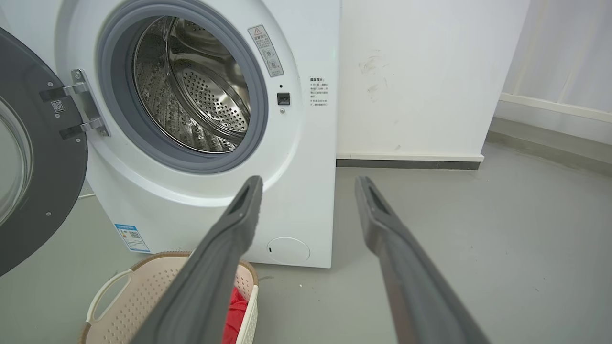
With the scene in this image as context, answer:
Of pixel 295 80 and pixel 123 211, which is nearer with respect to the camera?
pixel 295 80

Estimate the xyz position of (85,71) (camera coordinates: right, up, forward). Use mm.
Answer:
(-432, 196, 456)

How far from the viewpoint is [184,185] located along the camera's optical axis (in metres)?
0.568

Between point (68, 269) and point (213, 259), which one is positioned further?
point (68, 269)

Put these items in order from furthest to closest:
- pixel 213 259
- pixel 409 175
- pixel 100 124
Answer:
pixel 409 175 > pixel 100 124 > pixel 213 259

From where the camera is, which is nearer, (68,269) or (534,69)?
(68,269)

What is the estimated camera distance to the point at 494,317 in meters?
0.548

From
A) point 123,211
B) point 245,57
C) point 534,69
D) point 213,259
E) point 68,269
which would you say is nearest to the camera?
point 213,259

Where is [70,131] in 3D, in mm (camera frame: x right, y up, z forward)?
(-461, 77, 453)

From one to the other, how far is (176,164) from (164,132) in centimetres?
11.0

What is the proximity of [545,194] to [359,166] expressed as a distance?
760 millimetres

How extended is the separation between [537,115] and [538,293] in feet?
4.048

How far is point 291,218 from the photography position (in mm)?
563

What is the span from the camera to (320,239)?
591mm

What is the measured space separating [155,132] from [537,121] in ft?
6.259

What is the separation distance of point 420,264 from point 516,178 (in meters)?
1.330

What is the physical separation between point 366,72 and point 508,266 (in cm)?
80.2

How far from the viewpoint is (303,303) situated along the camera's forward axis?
60.4 cm

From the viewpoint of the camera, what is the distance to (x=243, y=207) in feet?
0.306

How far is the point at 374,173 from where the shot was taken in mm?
1109

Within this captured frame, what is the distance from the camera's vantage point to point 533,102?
4.252 feet

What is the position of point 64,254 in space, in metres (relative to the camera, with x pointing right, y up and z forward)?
(-0.801, -0.282, 0.762)

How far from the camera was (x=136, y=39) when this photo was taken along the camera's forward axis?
462mm
